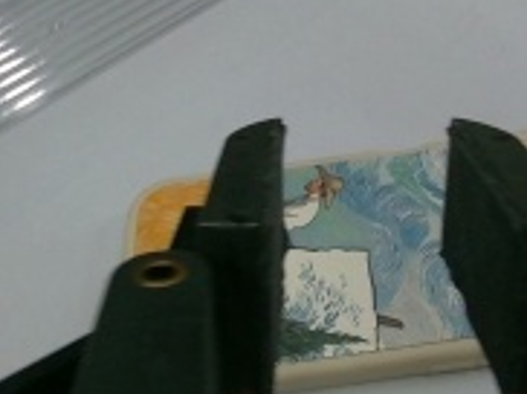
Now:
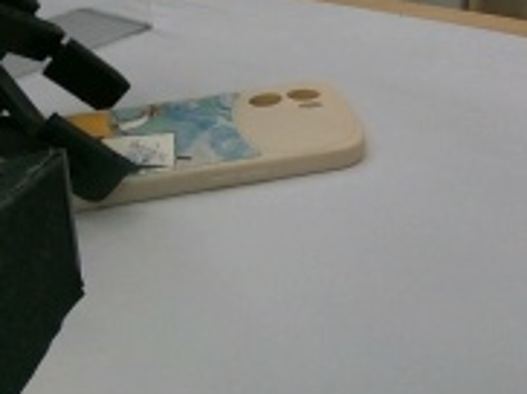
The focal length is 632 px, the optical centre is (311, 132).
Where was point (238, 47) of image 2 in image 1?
[419, 12]
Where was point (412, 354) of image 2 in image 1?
out of view
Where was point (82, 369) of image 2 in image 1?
out of view
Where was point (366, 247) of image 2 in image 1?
out of view
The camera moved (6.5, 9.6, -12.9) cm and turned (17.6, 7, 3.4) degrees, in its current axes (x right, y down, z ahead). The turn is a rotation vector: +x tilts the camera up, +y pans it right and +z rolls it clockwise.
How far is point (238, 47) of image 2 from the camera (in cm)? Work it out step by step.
In image 1: (419, 12)
Lens distortion: small
With the camera's turn undone = (419, 12) rotated by (-17.6, -7, -3.4) degrees = (338, 205)
Shift in y = 205 − 47 = 158 px
Pixels from centre = 205 − 132 = 73 px
Depth = (focal length × move down − pixels from centre × move ahead) ÷ shift = (632 × 9.6 − 73 × (-12.9)) ÷ 158 = (6067.2 − (-941.7)) ÷ 158 = 7008.9 ÷ 158 = 44.4 cm
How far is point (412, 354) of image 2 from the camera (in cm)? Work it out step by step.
In image 1: out of view, so can't triangulate
Depth ≈ 19.8 cm
